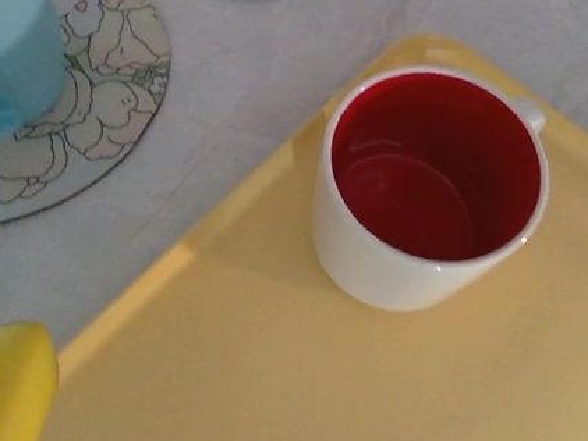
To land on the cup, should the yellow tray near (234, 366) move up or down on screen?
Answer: up
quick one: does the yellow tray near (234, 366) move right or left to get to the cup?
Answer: right
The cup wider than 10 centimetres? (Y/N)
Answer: N
